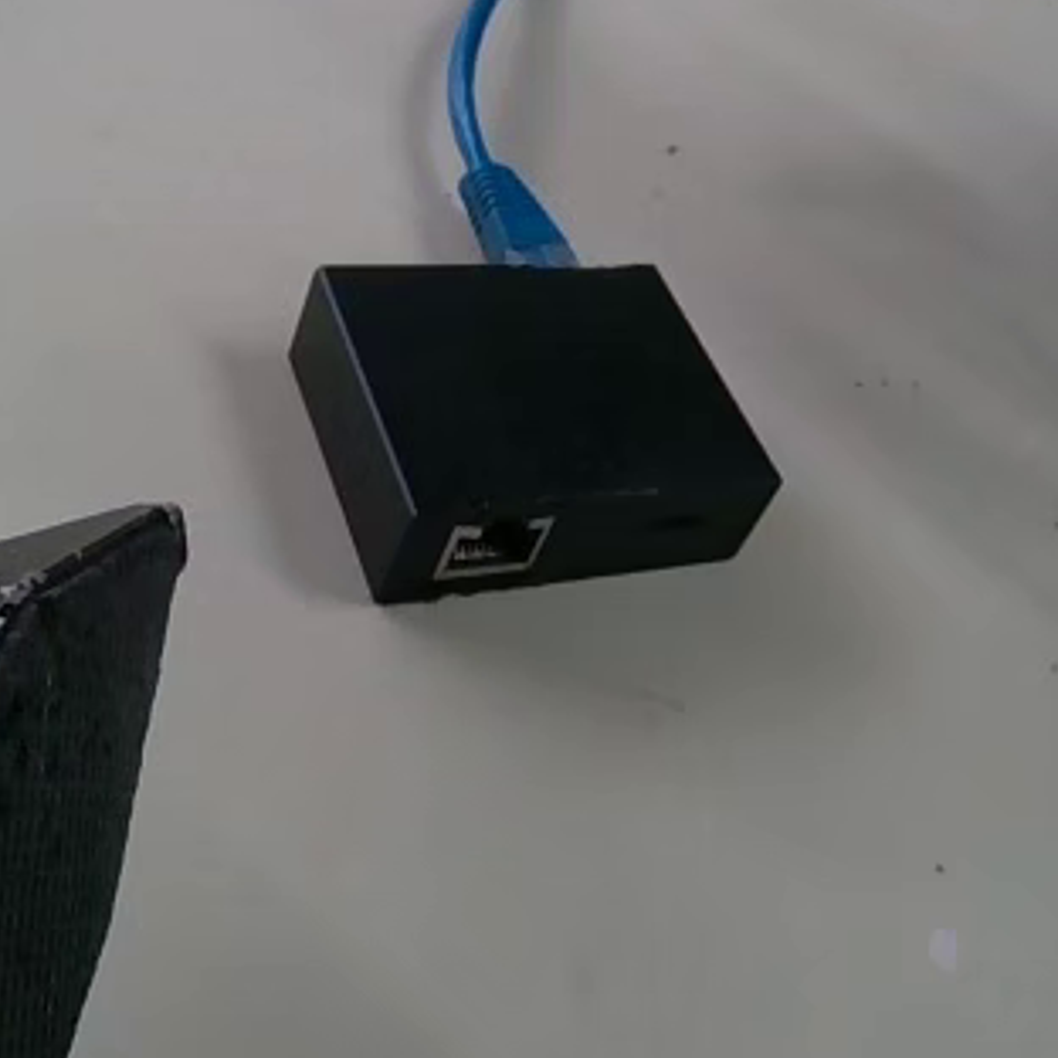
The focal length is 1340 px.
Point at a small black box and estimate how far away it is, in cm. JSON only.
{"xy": [527, 425], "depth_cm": 17.3}
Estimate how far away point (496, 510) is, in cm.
16.3
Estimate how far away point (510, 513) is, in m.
0.17
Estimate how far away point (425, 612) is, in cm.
17.0
